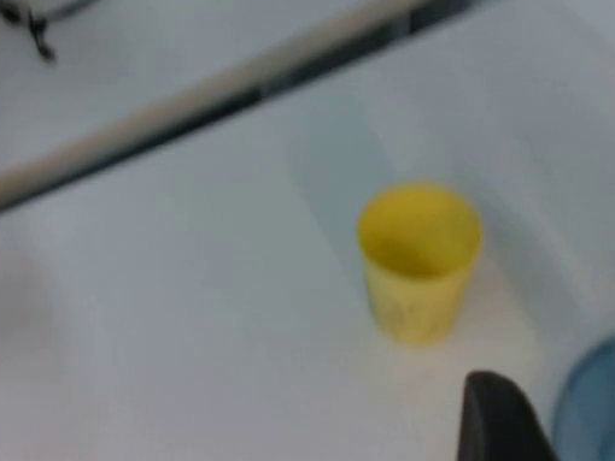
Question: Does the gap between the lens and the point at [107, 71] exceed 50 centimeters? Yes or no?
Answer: Yes

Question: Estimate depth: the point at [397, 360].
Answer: Around 51.2 centimeters

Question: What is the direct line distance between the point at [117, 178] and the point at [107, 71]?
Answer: Around 16.9 centimeters

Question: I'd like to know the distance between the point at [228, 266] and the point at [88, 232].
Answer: Around 12.7 centimeters

